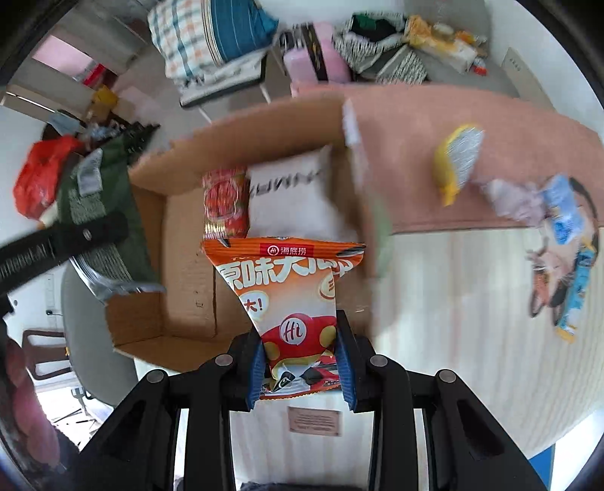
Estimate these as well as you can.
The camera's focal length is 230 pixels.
how far the point at 236,169 from the white pillow pack at 295,196
Use a full sentence.
Answer: distance from the point at 236,169 to the white pillow pack at 295,196 is roughly 11.6 centimeters
how far apart the orange snack bag at 291,295 and the point at 453,160
Use a full sentence.
Answer: The distance of the orange snack bag at 291,295 from the point at 453,160 is about 24.3 centimeters.
is the red packet at 225,200 closer than 70 centimeters to the camera
Answer: yep
